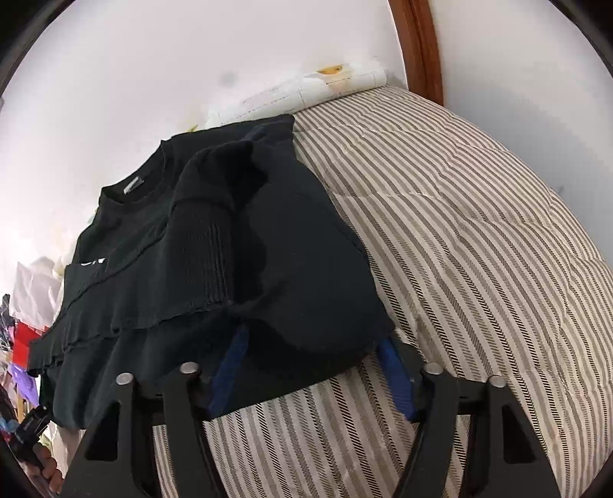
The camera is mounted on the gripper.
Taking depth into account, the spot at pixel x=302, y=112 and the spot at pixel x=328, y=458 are 0.41 meters apart.
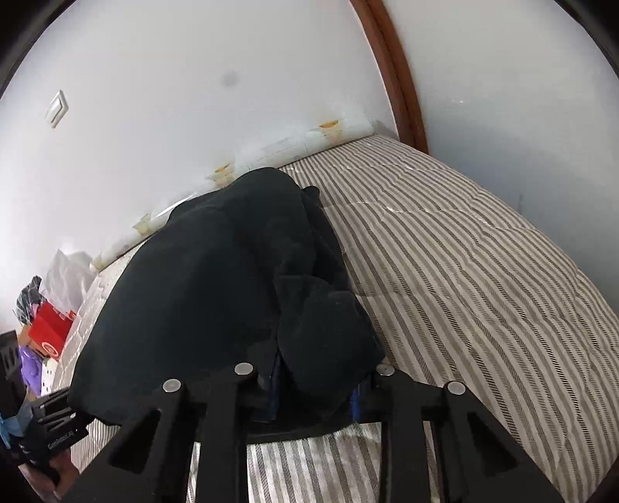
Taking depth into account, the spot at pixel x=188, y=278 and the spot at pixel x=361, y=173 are 0.29 meters apart.
